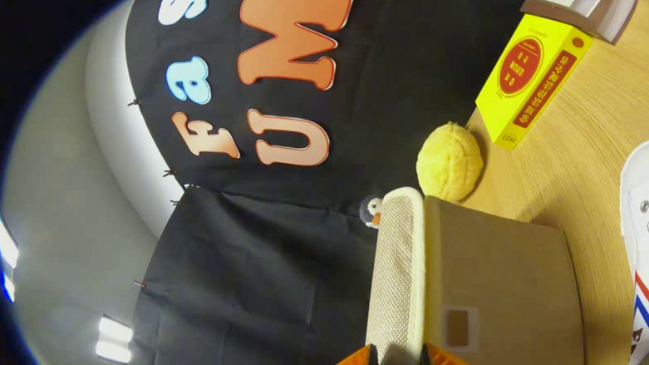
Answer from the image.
Taking depth into account, the spot at pixel x=172, y=150 and the spot at pixel x=266, y=67 are 0.735 meters apart.
Taking depth into account, the spot at pixel x=592, y=215 and the spot at pixel x=594, y=90 are 0.182 meters apart.
Taking depth into account, the spot at pixel x=350, y=338 and the spot at pixel x=584, y=253 are 0.995 meters apart.
The range offset of the spot at pixel x=172, y=150 beyond the spot at pixel x=594, y=90 is 0.997 meters.
